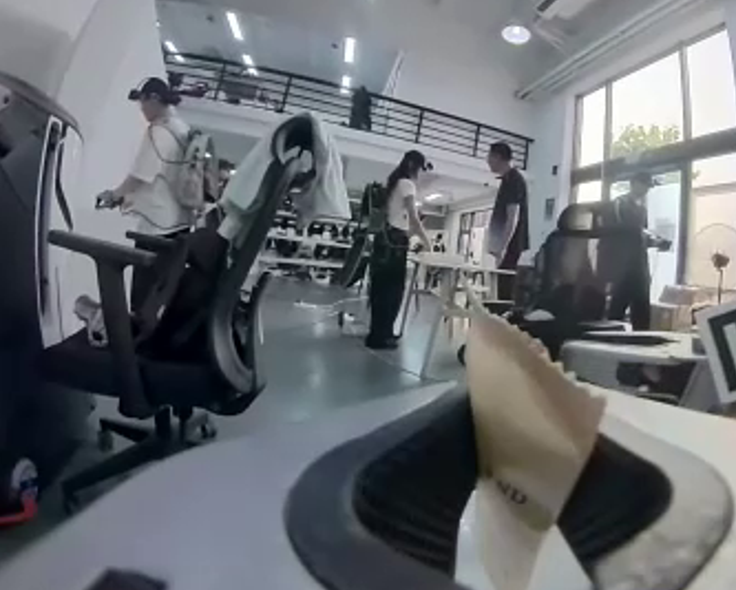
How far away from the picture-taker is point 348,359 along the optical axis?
2.535 m

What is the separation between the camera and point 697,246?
2.553 meters

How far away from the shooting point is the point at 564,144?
4.490 metres

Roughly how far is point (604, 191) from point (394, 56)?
4732 millimetres

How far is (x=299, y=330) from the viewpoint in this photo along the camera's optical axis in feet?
10.307

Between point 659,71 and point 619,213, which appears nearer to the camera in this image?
point 619,213

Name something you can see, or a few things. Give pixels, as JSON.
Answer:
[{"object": "packet", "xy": [527, 447]}]

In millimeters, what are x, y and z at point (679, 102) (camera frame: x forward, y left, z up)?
(2554, -3966, 2446)

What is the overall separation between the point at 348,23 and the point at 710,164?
644.2 cm

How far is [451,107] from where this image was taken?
5389 millimetres

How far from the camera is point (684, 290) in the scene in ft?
8.838

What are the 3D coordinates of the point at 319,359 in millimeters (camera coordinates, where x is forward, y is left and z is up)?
(2499, 344, -448)

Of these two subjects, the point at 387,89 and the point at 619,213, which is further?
the point at 387,89

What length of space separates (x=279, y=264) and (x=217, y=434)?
15.743 ft

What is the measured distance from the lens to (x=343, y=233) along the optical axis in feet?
19.861

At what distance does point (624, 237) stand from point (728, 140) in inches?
133.11

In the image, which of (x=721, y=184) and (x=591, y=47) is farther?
(x=591, y=47)

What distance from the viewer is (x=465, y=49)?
16.701 feet
